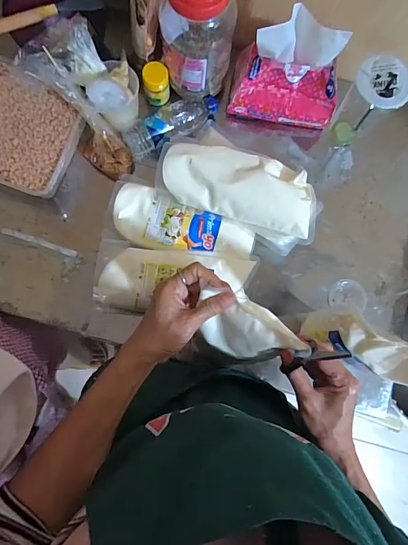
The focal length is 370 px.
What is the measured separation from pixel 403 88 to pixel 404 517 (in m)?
1.39

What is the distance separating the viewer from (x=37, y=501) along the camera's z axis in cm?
30.9

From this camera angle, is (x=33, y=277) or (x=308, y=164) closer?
(x=33, y=277)

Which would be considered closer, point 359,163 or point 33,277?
point 33,277

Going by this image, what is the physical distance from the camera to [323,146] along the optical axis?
2.296 feet

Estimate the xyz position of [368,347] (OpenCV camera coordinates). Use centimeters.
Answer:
(19.5, 9.0, 43.6)

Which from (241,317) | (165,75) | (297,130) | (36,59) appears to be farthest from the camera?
(297,130)

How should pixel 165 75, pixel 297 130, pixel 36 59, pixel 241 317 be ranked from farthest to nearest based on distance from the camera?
pixel 297 130 → pixel 165 75 → pixel 36 59 → pixel 241 317

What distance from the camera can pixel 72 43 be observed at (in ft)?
1.82

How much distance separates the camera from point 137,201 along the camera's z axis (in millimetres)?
608

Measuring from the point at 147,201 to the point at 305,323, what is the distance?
1.076ft

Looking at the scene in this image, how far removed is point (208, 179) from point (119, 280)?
0.21 m

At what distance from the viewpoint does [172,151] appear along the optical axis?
1.915 feet

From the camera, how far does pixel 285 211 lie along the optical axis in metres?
0.58

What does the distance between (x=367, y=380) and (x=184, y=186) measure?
45.2 cm

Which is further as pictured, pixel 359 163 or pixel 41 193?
pixel 359 163

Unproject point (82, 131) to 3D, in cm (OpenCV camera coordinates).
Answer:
(-22.1, -25.5, 67.4)

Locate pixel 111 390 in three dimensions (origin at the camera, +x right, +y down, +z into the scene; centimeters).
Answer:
(-9.2, 11.7, 36.8)

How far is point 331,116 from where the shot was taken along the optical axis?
671mm

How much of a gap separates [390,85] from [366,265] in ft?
0.96

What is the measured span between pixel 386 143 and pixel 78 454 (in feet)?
2.34

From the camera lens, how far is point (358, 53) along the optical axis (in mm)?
658

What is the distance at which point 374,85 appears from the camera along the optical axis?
57.5 centimetres
